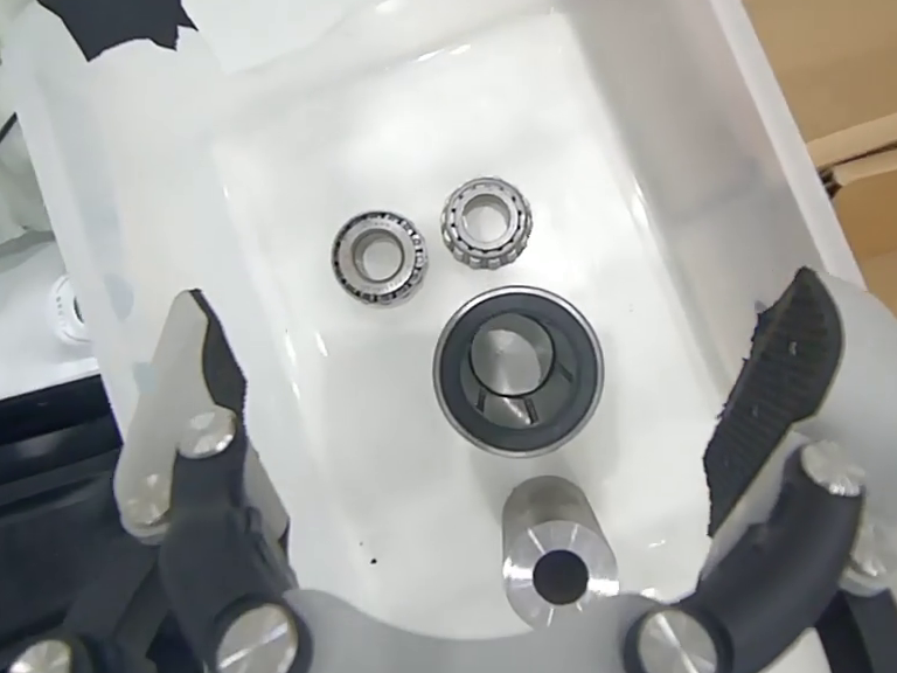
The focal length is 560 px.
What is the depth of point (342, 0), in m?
0.194
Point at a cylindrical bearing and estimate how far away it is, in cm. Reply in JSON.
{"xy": [379, 254], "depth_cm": 23.3}
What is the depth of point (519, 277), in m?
0.237
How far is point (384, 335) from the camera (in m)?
0.236
